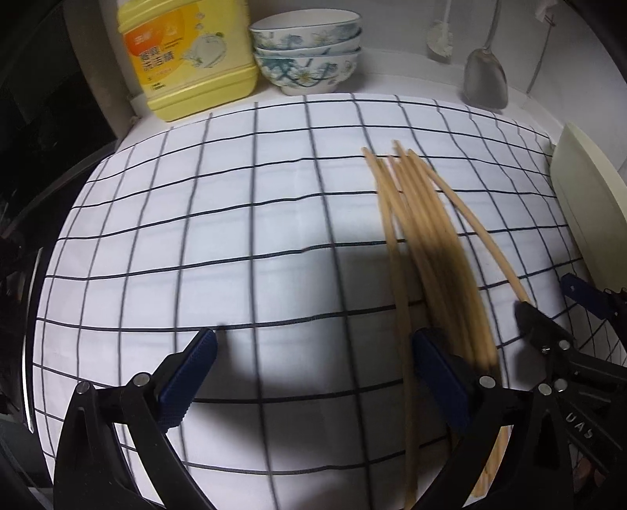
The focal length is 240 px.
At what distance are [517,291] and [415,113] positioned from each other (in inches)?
7.26

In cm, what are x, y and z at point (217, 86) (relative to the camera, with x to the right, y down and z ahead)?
(-10.6, -19.3, 19.8)

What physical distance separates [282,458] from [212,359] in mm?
59

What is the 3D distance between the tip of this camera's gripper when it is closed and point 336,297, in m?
0.022

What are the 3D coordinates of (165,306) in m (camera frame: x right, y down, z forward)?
(-0.087, 0.026, 0.120)

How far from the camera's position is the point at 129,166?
0.173 meters

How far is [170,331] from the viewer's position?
0.114 metres

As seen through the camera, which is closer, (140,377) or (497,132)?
(140,377)

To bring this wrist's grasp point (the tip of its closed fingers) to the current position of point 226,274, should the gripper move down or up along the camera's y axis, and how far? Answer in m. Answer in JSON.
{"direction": "up", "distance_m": 0.028}

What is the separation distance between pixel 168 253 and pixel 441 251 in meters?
0.172

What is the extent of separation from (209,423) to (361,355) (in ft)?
0.279

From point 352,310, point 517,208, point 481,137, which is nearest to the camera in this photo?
point 352,310

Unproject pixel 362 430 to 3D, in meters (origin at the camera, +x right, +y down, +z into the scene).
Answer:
(0.023, 0.079, 0.091)

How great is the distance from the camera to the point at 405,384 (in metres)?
0.100

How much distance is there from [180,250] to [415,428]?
0.551 ft

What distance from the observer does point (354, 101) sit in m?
0.191

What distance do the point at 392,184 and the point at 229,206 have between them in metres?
0.112

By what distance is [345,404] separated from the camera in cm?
9.7

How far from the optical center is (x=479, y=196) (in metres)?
0.154

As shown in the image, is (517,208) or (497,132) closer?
(517,208)

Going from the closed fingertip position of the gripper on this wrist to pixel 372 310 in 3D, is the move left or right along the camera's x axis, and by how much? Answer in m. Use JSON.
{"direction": "right", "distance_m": 0.030}

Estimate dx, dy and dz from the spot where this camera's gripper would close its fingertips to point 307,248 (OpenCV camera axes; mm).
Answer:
(-3, -42, 4)

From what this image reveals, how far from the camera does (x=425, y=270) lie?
125 mm

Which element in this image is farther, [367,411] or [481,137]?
[481,137]

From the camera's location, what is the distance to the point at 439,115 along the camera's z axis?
0.190 m

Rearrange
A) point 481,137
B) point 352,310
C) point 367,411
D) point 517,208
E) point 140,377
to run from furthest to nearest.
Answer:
point 481,137 → point 517,208 → point 352,310 → point 367,411 → point 140,377

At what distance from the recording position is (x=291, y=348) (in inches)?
4.35
